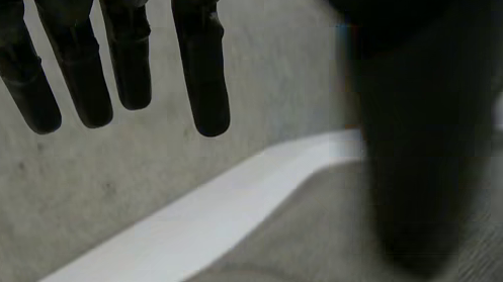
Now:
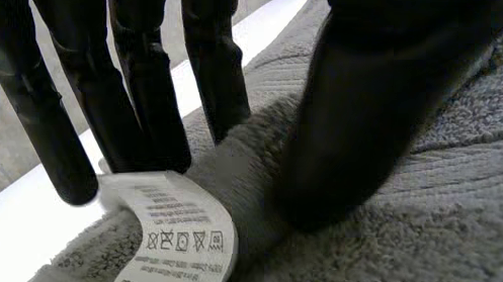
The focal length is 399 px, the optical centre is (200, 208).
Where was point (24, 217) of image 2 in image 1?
out of view
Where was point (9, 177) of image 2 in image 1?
out of view
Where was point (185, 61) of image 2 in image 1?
[188, 194]
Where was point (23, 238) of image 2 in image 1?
out of view
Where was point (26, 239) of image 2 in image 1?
out of view
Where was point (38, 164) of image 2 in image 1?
out of view
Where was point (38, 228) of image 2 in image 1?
out of view
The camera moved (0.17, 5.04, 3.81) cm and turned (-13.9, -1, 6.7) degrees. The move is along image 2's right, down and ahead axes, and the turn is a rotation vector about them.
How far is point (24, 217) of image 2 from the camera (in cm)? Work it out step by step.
In image 1: out of view, so can't triangulate
Depth by eye ~ 36.2 cm
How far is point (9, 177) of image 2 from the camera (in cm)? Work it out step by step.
In image 1: out of view, so can't triangulate
Depth by eye ~ 49.2 cm
